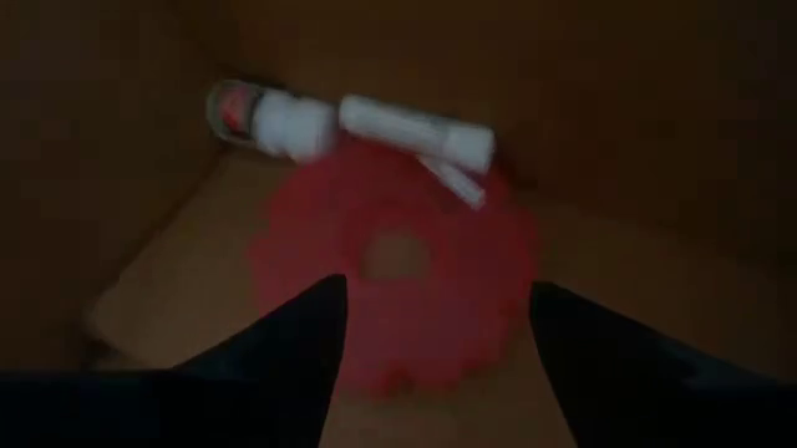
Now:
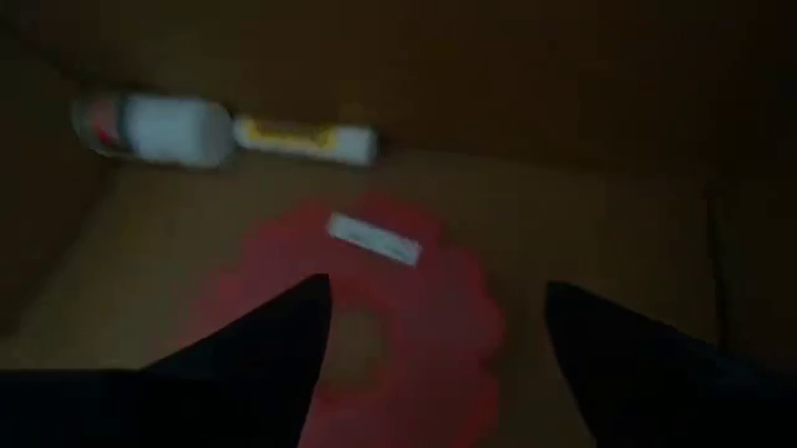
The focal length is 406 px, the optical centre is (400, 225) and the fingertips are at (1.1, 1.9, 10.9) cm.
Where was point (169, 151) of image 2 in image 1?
[287, 149]
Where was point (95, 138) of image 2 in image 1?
[221, 122]
